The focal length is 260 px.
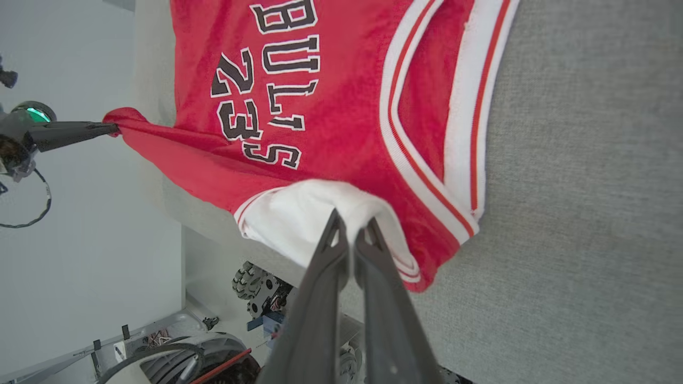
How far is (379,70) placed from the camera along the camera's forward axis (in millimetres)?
177

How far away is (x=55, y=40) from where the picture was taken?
707mm

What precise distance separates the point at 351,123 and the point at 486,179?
0.099 meters

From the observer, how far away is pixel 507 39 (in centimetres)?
13.9

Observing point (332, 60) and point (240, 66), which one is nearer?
point (332, 60)

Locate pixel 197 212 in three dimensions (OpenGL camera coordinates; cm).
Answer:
(-21.2, -3.3, -38.5)

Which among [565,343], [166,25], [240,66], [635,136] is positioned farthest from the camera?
[166,25]

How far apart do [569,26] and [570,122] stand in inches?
1.87

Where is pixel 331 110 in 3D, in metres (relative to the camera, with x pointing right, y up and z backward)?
(-0.007, 0.061, -0.203)

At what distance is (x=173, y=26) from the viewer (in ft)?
1.109

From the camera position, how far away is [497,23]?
14.0cm

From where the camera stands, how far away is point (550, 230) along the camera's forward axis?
13.8 centimetres

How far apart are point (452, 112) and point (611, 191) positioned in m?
0.087

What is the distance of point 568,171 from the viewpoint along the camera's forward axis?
131 mm

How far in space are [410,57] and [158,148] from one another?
0.277 m

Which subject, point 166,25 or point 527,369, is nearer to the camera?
point 527,369

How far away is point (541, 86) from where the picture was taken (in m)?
0.133

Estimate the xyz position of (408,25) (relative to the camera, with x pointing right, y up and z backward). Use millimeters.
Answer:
(42, 103, -162)

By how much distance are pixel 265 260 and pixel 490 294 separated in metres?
0.224

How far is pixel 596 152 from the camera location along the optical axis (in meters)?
0.123

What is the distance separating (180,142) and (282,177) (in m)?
0.149

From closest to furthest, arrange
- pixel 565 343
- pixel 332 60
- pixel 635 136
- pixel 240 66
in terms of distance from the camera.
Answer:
1. pixel 635 136
2. pixel 565 343
3. pixel 332 60
4. pixel 240 66

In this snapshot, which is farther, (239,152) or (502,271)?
(239,152)
